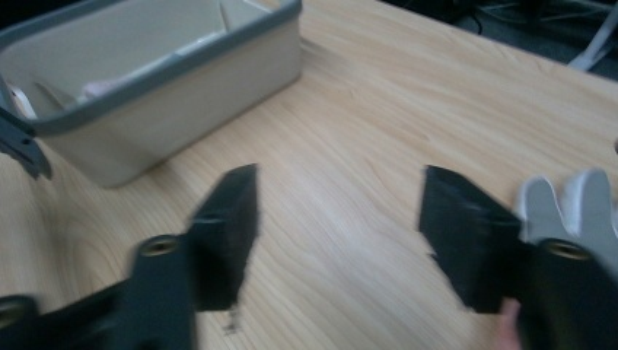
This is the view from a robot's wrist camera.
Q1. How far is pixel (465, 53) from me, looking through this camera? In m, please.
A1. Maybe 0.370 m.

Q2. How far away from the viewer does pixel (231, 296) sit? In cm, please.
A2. Roughly 7.6 cm.

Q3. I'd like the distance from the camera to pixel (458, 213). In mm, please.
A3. It's about 78 mm away.

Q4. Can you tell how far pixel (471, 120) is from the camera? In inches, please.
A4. Estimated at 11.8 in.

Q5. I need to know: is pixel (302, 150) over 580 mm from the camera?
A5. no

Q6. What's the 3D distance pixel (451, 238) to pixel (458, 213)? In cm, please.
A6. Roughly 0.7 cm in a straight line.

